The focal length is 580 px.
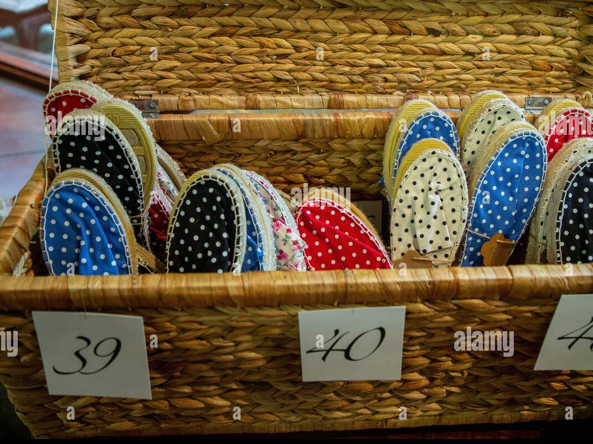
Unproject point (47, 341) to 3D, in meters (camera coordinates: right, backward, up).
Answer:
(-0.26, -0.62, -0.13)

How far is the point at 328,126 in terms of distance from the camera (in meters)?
1.01

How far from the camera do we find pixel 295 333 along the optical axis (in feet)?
2.05

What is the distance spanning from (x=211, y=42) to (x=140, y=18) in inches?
4.9

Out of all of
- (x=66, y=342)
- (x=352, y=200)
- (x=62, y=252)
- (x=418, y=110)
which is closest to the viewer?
(x=66, y=342)

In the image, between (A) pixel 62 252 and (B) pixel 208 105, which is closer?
(A) pixel 62 252

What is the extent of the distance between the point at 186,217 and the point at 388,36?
0.54 meters

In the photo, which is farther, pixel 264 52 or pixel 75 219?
pixel 264 52

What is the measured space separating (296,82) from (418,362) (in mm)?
589

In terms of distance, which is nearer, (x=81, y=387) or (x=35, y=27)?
(x=81, y=387)

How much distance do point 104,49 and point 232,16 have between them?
0.23 meters

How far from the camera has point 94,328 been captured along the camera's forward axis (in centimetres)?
62

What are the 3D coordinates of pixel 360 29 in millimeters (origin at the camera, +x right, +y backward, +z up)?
(114, -1021, 340)

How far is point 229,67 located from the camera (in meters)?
1.04

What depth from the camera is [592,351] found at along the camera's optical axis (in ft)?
2.17

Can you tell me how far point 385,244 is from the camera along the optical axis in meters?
1.04

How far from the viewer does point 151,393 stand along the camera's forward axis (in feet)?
2.21

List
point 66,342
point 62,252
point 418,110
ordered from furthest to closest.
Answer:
point 418,110, point 62,252, point 66,342

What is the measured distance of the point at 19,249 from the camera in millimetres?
709

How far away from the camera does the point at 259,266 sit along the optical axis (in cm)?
72

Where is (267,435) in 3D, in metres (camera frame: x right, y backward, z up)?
(-0.04, -0.76, -0.28)

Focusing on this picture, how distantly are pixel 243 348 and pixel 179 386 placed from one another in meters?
0.10

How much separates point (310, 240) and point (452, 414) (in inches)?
12.0
